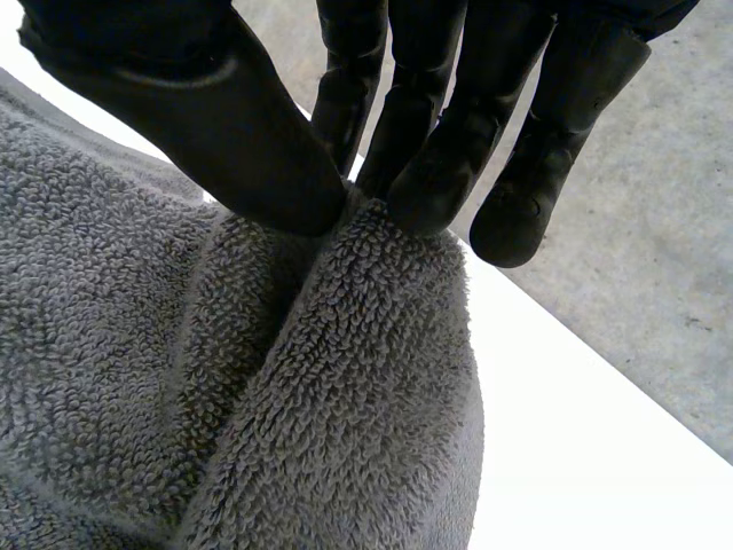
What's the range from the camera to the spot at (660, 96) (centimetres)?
53.1 cm, roughly.
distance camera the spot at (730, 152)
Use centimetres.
Estimated at 50.4 cm.
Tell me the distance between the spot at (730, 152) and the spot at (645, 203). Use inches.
Just about 3.8 in.
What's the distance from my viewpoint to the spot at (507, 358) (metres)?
It's roughly 0.443 m from the lens.
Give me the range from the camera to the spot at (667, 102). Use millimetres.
Maybe 528 mm.
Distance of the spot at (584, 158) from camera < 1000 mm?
Yes
